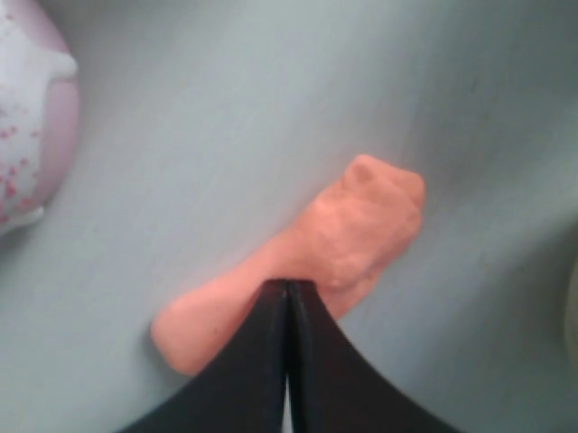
Depth of point x=436, y=143 from the viewer?
12.3 centimetres

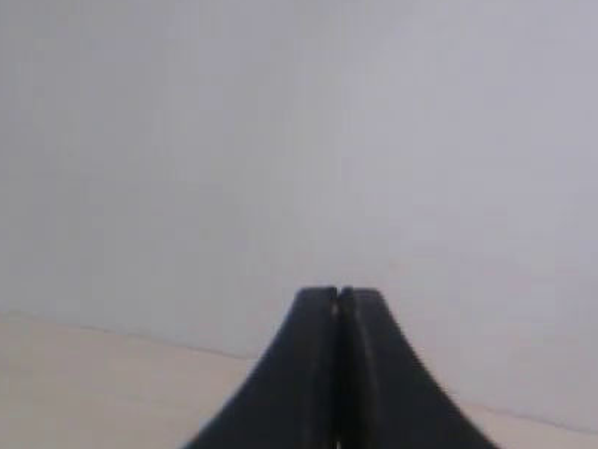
Depth of point x=444, y=249 from the viewer?
70.7 centimetres

